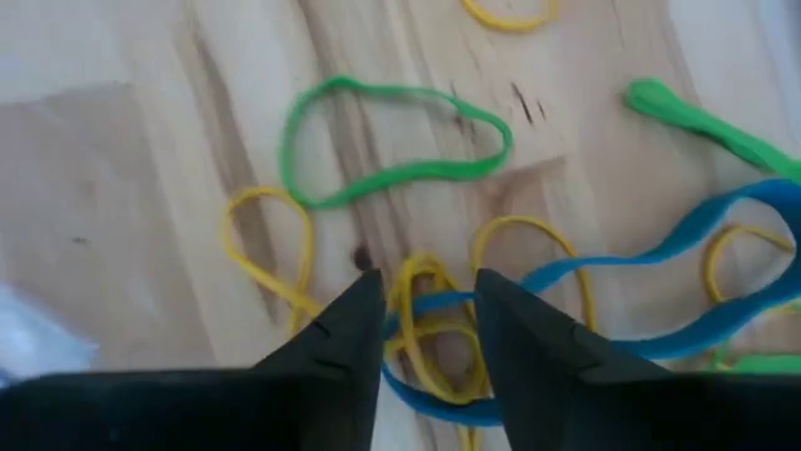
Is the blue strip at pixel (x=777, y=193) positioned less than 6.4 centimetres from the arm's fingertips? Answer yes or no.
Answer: no
